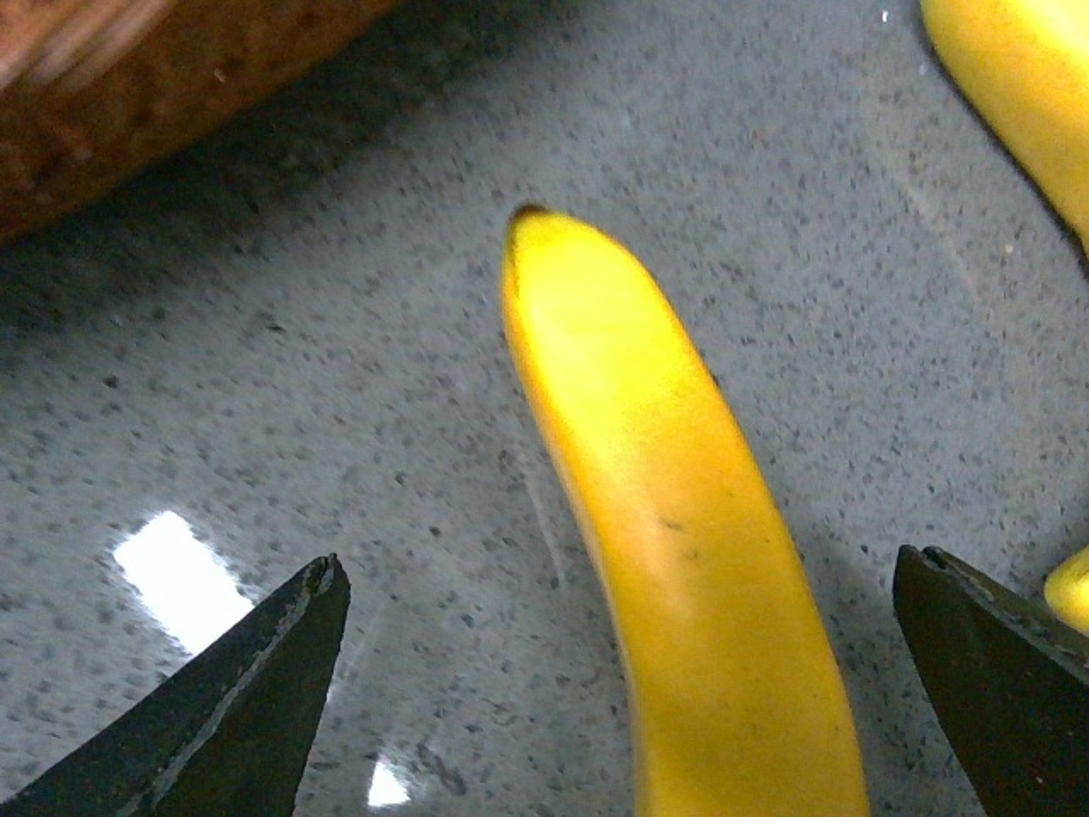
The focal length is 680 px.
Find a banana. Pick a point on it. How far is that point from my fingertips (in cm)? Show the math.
Where the fingertips would meet: pixel (598, 569), depth ≈ 10.0 cm
Banana: pixel (742, 727), depth ≈ 10.1 cm
Forward = object depth − fingertip depth = 10.1 − 10.0 = 0.1 cm
Right of the fingertips ≈ 2.2 cm
Down from the fingertips ≈ 2.4 cm
Straight-line distance = √(forward² + right² + down²) = √(0.1² + 2.2² + 2.4²) = 3.3 cm
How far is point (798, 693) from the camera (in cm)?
10.3
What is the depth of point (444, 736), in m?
0.130
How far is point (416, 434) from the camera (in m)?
0.149
